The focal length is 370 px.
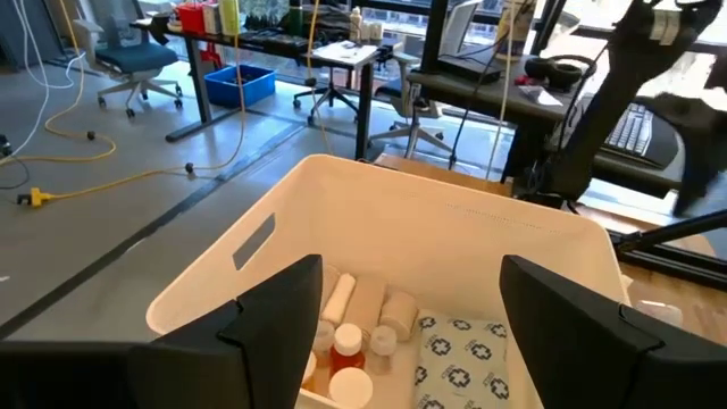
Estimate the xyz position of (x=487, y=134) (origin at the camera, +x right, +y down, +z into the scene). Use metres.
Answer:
(1.042, -0.631, 3.158)

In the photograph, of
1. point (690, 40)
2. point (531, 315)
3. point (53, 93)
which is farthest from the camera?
point (53, 93)

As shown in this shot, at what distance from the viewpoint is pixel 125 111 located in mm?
2960

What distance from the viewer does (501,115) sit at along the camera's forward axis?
38.09 inches

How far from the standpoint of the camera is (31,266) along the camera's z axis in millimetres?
1634

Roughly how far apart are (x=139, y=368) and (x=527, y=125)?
41.31 inches

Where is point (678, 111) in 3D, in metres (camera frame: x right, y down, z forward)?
(0.280, -0.086, 0.326)

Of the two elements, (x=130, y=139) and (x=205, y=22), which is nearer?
(x=205, y=22)

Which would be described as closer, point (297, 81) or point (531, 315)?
point (531, 315)

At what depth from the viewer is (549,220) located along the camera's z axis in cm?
43.5

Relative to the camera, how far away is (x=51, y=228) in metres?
1.828

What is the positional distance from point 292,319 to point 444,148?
9.250 ft

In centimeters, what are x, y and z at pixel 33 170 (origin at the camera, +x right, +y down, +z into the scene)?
(-202.4, -22.4, 220.7)

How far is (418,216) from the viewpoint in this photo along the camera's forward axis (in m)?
0.489

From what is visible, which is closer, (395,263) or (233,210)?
(395,263)

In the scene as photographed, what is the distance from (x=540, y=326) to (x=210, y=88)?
136.72 inches

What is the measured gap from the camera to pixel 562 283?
8.3cm

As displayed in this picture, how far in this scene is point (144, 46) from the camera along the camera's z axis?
3.049m

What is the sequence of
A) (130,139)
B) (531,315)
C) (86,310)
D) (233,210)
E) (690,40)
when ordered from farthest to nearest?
(130,139) > (233,210) > (86,310) > (690,40) > (531,315)

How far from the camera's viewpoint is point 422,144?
114.44 inches

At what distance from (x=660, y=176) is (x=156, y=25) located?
2.528 meters

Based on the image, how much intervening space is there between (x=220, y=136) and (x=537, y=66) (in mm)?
2326

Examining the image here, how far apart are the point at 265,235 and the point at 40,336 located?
1539mm
